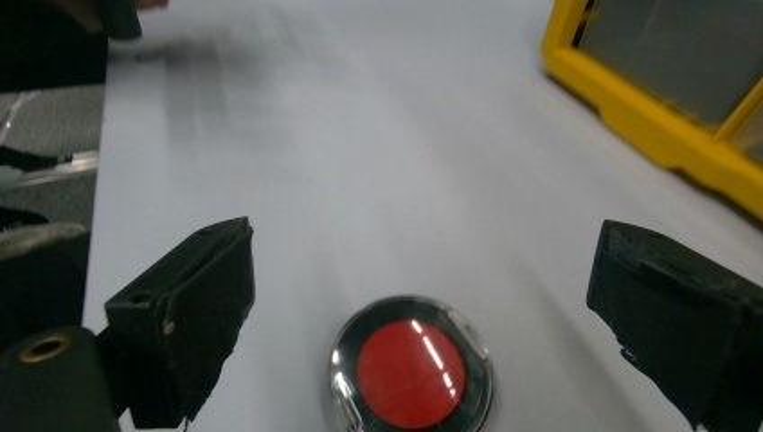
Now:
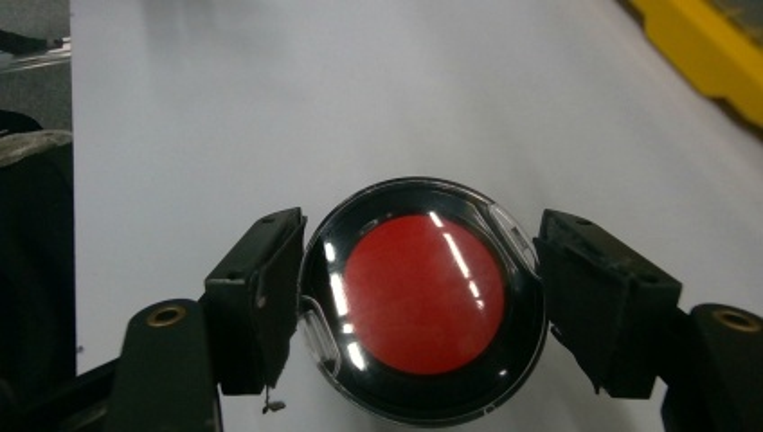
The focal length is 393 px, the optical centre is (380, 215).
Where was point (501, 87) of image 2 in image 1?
[485, 166]
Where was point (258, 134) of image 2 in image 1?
[267, 211]
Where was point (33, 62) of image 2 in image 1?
[41, 177]
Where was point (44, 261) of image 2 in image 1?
hidden
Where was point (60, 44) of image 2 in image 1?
[69, 159]
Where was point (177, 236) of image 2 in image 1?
hidden
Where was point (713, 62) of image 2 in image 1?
[663, 139]
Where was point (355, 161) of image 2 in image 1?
[358, 232]
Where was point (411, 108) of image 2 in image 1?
[407, 186]
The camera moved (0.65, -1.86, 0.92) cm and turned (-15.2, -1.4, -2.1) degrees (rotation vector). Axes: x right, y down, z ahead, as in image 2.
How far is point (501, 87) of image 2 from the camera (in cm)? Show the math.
Same point in image 1: (485, 166)
Lens distortion: small
Without the rotation = (485, 166) rotated by (15.2, 1.4, 2.1) degrees = (507, 58)
Disparity in y = 58 - 87 = -29 px
Pixels from centre = 58 - 215 = -157 px
Depth = (focal length * move down - pixels from centre * move ahead) / disparity = (393 * (-1.86) - (-157) * 0.92) / (-29) = (-730.98 - (-144.44)) / (-29) = -586.54 / (-29) = 20.2 cm
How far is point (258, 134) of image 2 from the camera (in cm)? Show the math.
Same point in image 1: (267, 211)
Lens distortion: small
Without the rotation = (267, 211) rotated by (15.2, 1.4, 2.1) degrees = (275, 100)
Disparity in y = 100 - 134 = -34 px
Pixels from centre = 100 - 215 = -115 px
Depth = (focal length * move down - pixels from centre * move ahead) / disparity = (393 * (-1.86) - (-115) * 0.92) / (-34) = (-730.98 - (-105.8)) / (-34) = -625.18 / (-34) = 18.4 cm
